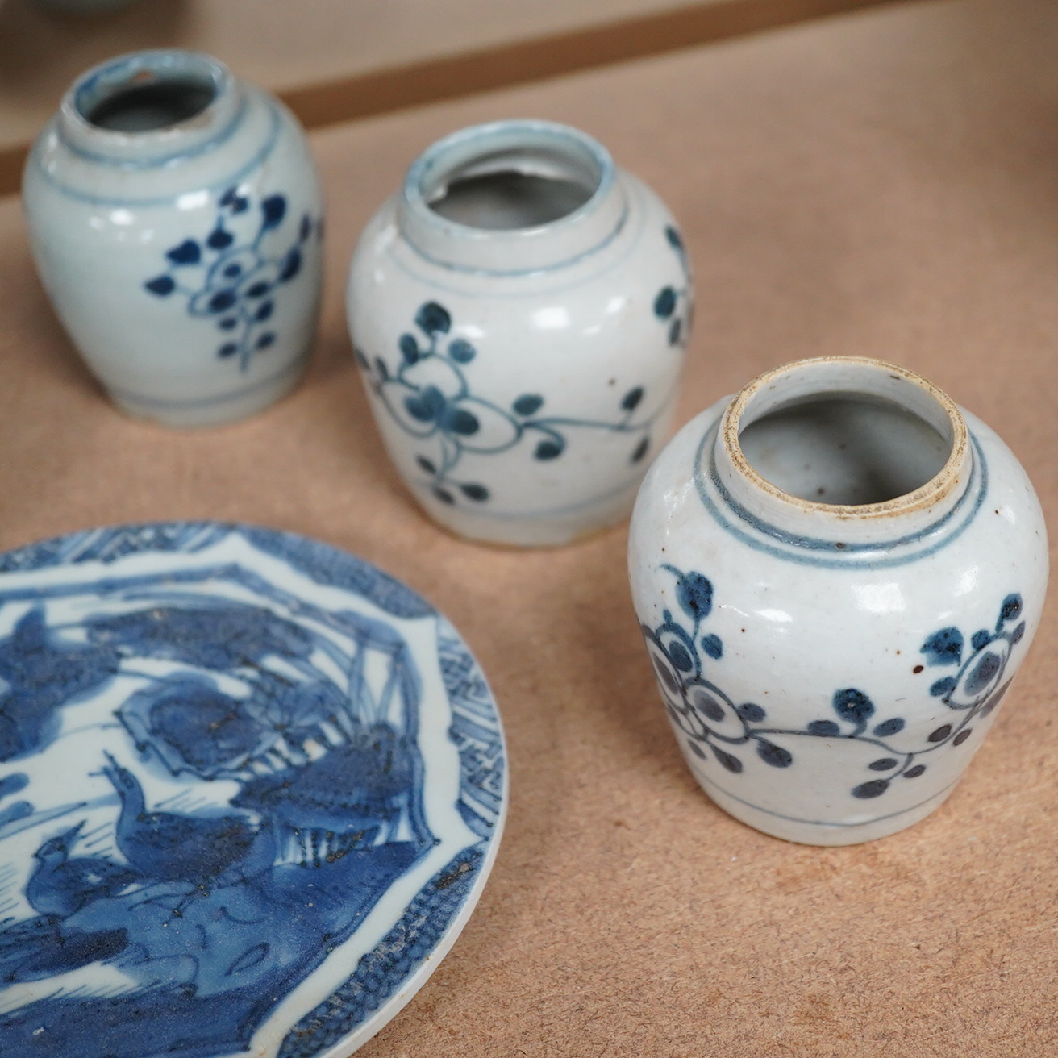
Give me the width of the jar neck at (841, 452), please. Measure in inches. Approx. 2in
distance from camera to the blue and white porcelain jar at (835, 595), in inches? Approx. 15in
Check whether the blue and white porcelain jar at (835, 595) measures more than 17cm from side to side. No
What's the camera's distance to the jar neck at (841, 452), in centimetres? Approx. 43cm
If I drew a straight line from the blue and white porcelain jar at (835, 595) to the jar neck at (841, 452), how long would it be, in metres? Approx. 0.05m
